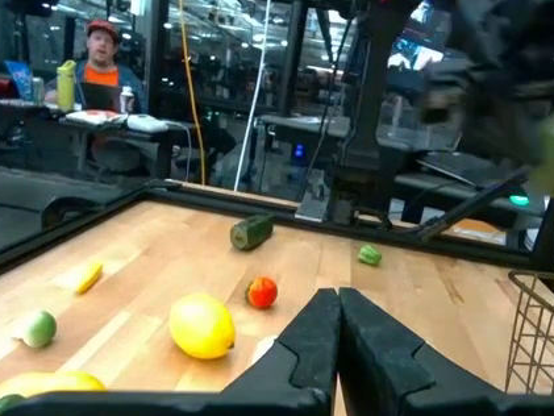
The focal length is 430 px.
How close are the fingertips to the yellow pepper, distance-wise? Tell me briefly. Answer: approx 19.9 cm
